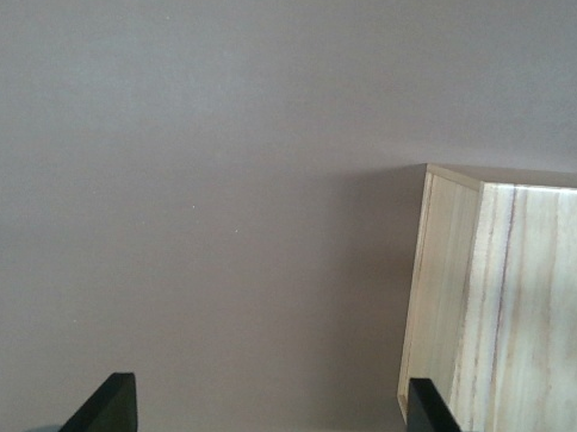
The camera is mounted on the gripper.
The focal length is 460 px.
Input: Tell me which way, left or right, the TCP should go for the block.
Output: From what I can see, right.
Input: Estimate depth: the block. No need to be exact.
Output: The depth is 431 mm.
